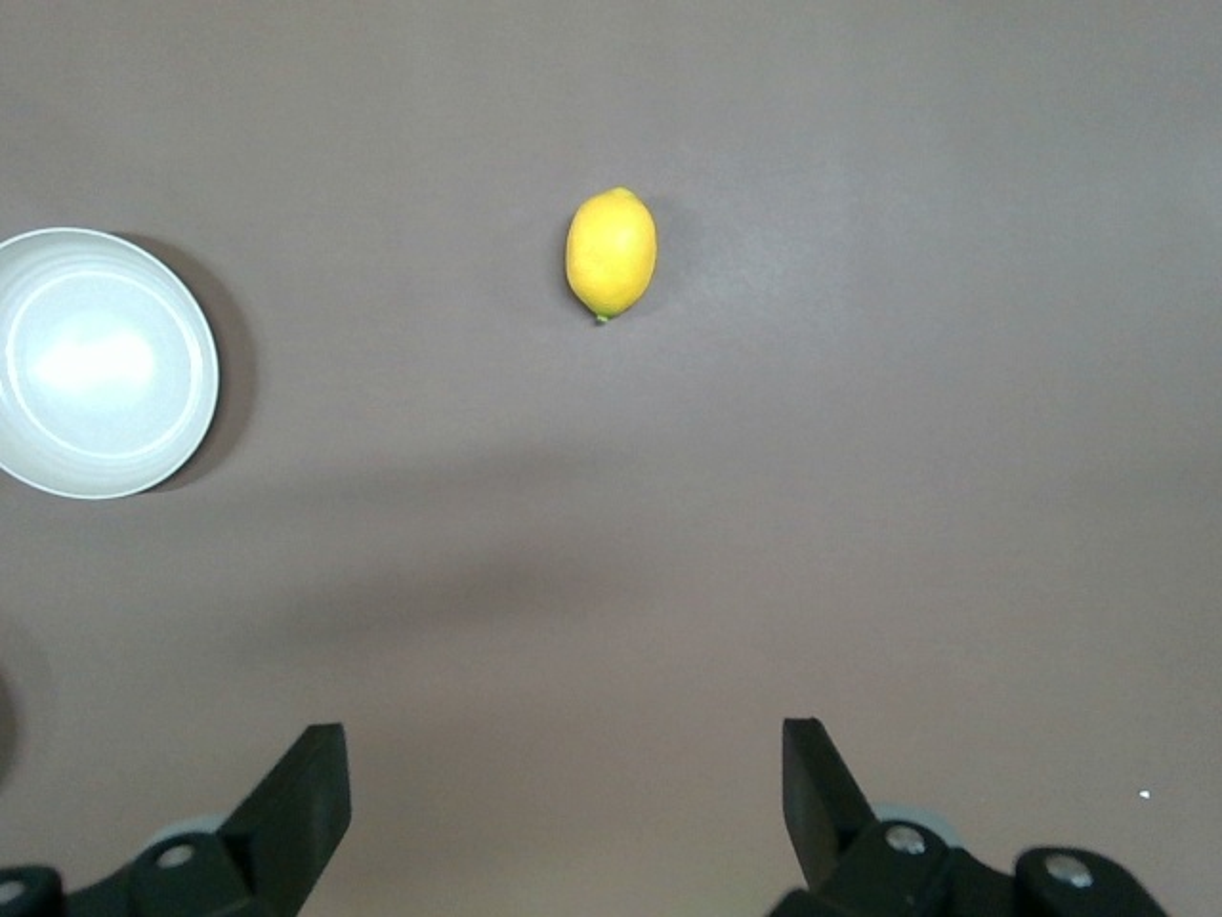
I need the width of the lemon at pixel (x=613, y=237). Reply in plain English.

Approximately 2.5 inches.

Tell me the distance from the camera to the lemon at pixel (x=613, y=237). Reply in plain English.

I'd estimate 19.9 inches.

